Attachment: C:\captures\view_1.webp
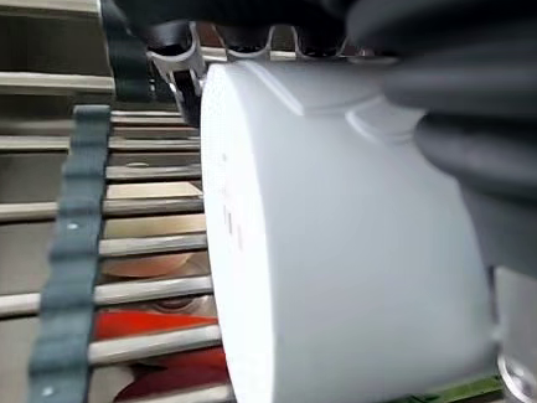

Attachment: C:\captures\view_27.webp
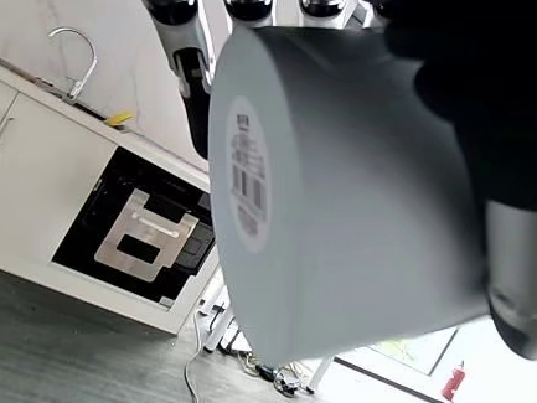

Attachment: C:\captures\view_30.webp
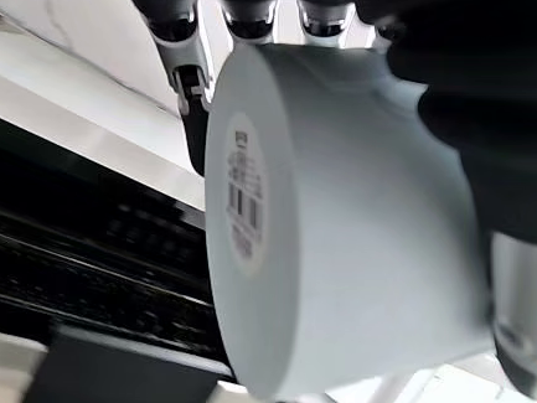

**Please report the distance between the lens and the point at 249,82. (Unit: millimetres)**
About 90 millimetres

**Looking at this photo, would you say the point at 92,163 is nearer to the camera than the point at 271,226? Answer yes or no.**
No

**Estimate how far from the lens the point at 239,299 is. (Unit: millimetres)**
About 104 millimetres

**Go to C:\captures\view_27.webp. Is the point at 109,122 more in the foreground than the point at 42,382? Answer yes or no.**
No

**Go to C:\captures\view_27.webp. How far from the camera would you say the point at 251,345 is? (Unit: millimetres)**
About 102 millimetres

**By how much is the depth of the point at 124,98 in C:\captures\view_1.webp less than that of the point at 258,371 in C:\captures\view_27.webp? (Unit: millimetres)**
1913 millimetres

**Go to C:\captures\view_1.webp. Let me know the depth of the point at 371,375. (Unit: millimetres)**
About 70 millimetres

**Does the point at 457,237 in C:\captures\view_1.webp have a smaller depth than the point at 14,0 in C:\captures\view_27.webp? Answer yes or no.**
Yes

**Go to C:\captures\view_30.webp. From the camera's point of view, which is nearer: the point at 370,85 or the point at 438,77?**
The point at 438,77

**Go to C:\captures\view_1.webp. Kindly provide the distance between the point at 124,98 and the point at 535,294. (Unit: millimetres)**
About 156 millimetres

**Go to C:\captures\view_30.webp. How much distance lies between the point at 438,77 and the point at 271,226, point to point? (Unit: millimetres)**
About 43 millimetres

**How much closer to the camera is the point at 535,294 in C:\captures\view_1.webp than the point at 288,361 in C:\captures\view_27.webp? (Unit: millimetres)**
24 millimetres

